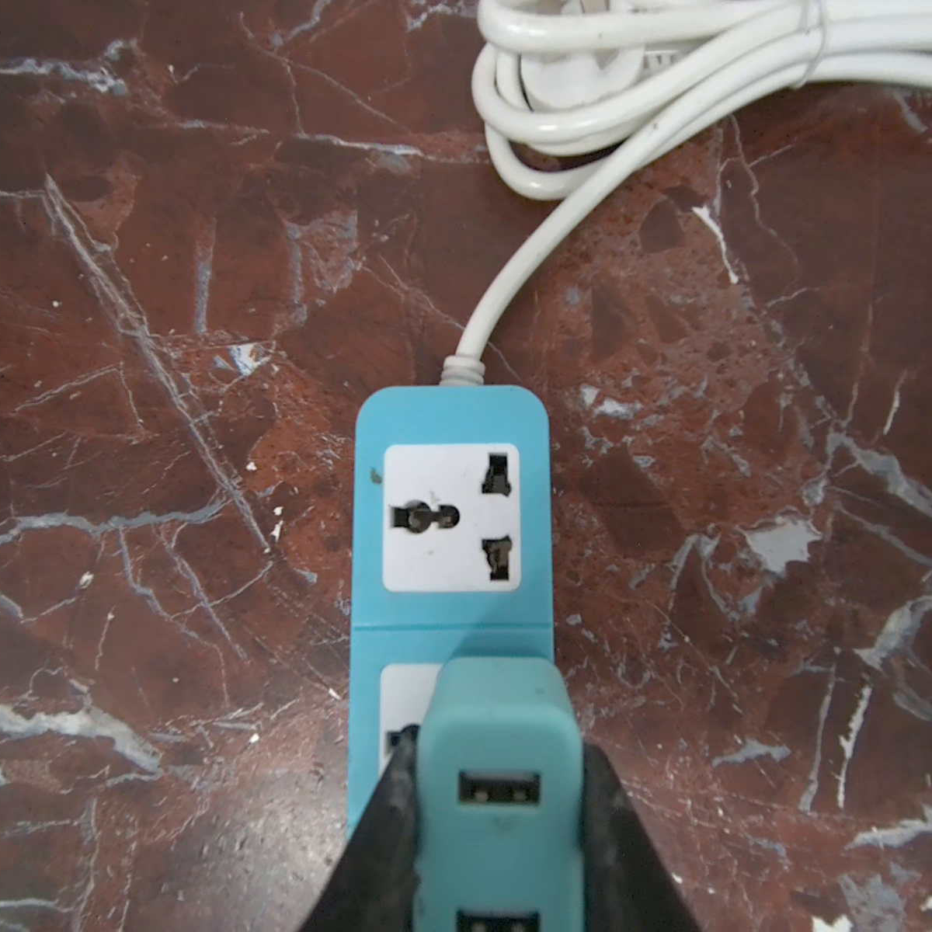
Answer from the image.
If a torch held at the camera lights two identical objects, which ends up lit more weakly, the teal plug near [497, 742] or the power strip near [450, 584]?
The power strip.

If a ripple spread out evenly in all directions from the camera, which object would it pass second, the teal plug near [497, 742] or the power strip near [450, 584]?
The power strip.

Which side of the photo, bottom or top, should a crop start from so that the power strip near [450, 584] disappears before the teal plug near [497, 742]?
Top.

